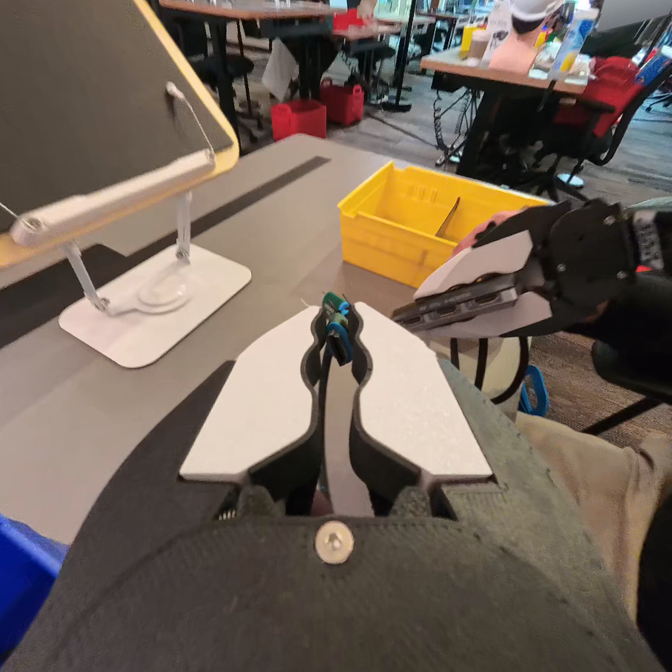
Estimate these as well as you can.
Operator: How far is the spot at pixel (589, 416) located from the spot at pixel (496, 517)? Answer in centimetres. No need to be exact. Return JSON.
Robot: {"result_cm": 147}
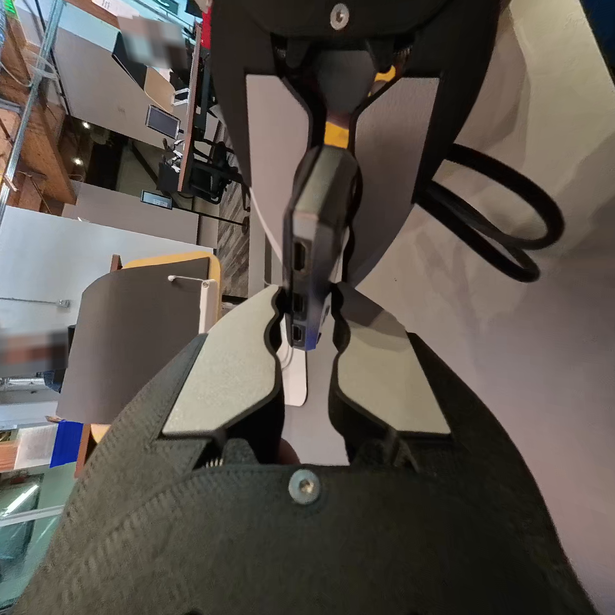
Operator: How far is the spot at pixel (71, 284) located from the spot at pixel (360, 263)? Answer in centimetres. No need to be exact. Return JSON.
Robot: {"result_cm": 511}
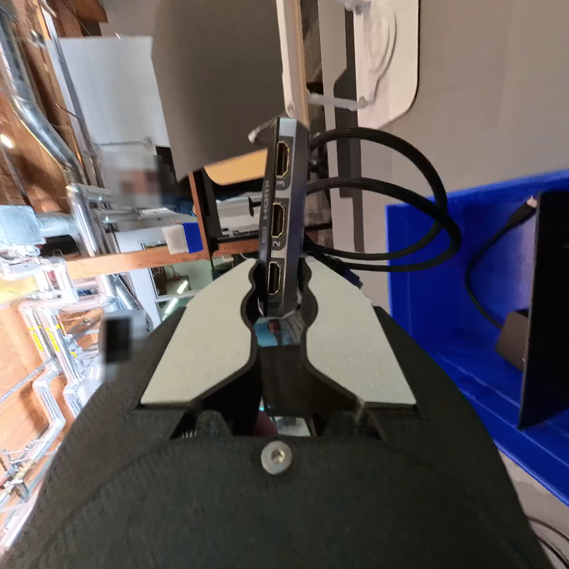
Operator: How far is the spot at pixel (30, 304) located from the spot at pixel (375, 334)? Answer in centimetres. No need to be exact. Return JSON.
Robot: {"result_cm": 331}
